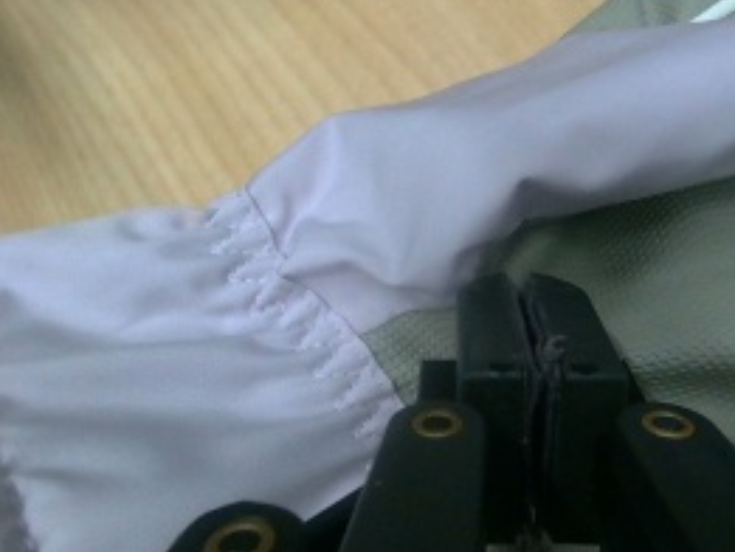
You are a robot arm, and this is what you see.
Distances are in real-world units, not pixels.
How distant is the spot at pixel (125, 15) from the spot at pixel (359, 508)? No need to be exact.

Around 172 millimetres.

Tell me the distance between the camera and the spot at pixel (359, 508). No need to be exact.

Around 58 millimetres.

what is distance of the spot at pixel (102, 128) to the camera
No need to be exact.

Around 169 millimetres.

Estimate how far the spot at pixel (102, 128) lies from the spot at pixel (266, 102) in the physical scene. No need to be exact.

Around 42 millimetres.

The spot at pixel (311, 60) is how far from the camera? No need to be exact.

Around 169 millimetres.

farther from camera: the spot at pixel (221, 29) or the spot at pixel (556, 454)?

The spot at pixel (221, 29).

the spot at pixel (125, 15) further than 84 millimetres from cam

Yep.

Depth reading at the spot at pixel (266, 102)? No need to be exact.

Around 165 millimetres.

